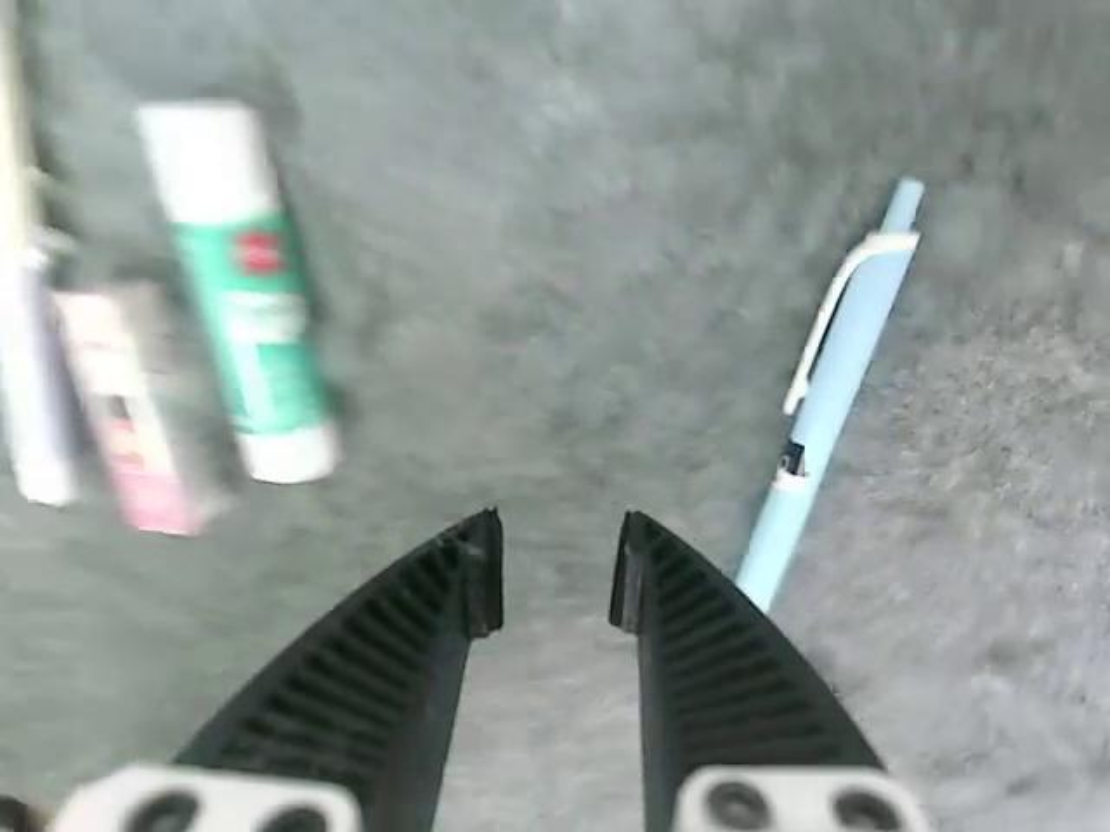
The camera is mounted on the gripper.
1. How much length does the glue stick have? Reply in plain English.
The estimated length of the glue stick is 8.6 cm.
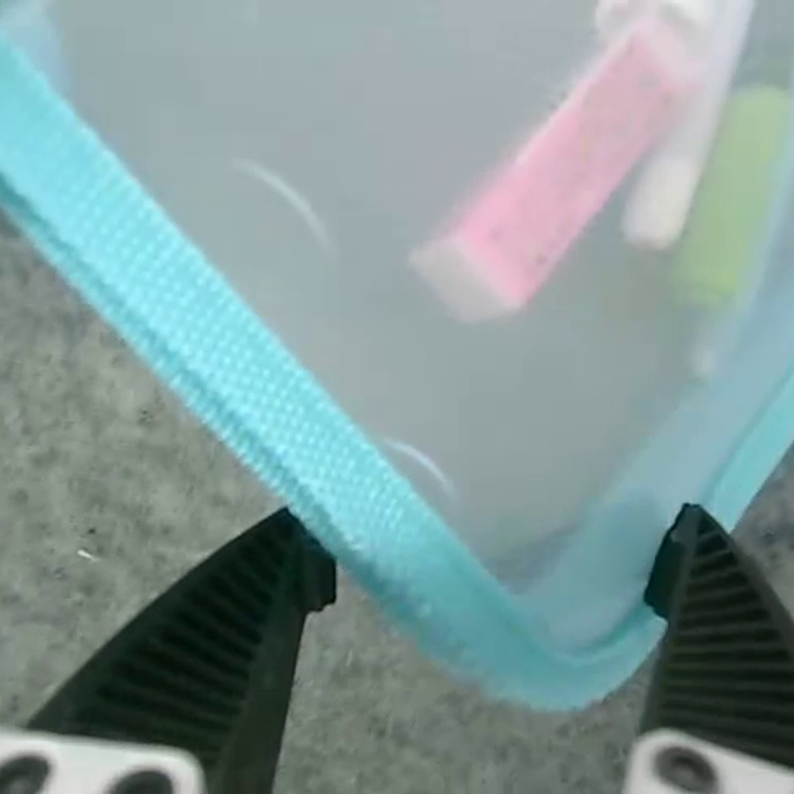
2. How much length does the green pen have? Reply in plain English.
The estimated length of the green pen is 5.0 cm.
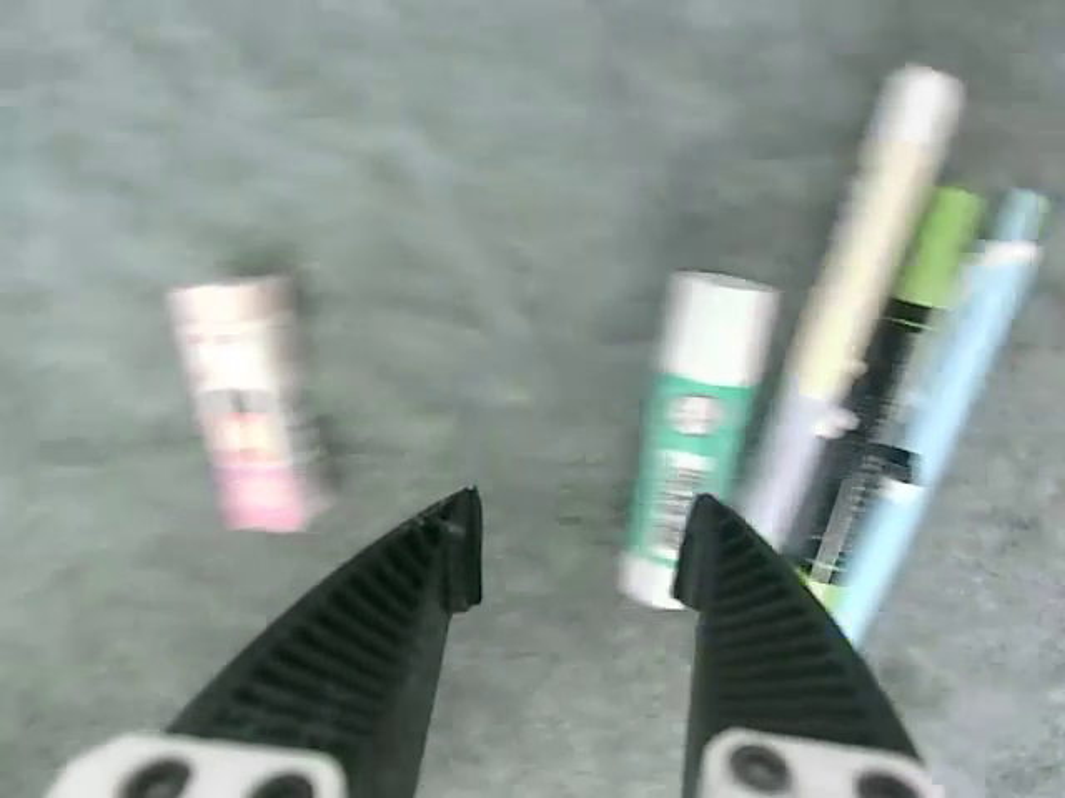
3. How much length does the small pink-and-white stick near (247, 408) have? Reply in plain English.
The estimated length of the small pink-and-white stick near (247, 408) is 6.0 cm.
